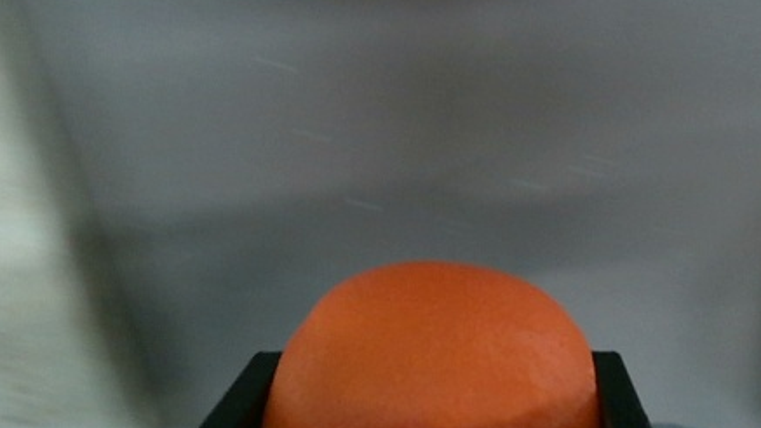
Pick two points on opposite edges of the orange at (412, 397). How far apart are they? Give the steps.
Actual size ≈ 6.4 cm
Endpoints: (270, 397), (596, 397)
Size in the image = 596 − 270 = 326 px
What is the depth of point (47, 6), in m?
0.187
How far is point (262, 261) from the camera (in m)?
0.228
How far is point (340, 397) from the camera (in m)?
0.121
